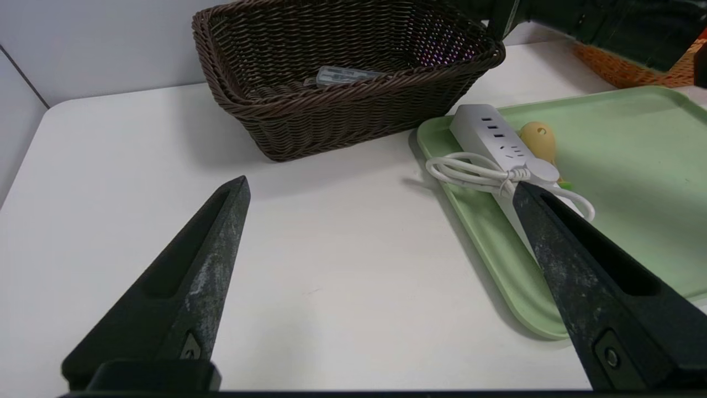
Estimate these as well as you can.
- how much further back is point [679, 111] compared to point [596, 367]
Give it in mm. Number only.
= 381
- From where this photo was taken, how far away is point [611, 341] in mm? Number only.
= 75
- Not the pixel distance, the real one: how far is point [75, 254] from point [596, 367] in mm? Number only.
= 381
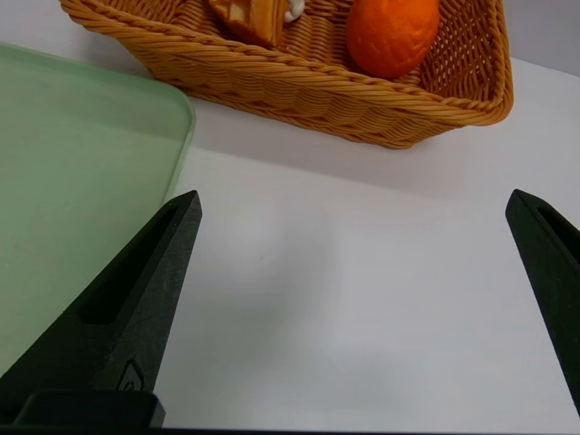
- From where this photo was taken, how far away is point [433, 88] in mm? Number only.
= 343
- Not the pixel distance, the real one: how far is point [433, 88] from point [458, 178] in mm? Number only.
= 83
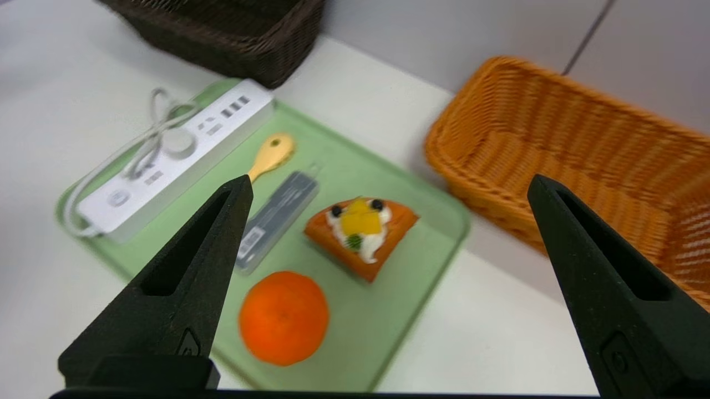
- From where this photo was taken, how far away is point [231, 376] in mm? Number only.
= 303
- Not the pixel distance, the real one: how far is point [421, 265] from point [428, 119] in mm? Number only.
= 208
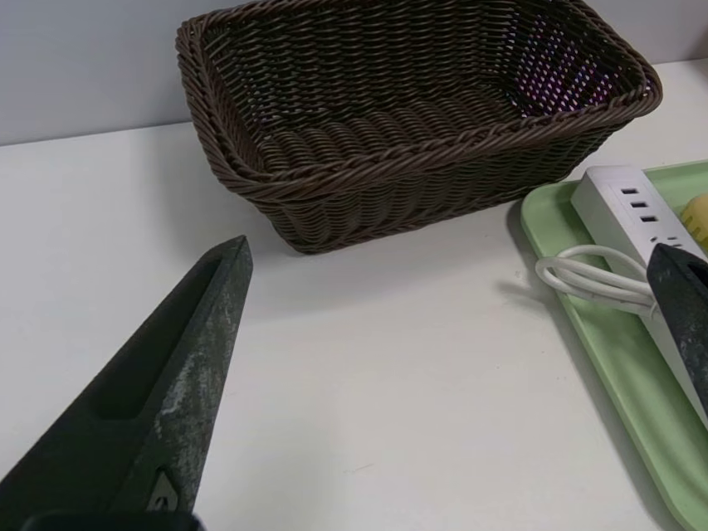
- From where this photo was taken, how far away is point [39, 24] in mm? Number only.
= 413
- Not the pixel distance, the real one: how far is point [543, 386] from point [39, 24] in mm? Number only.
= 433
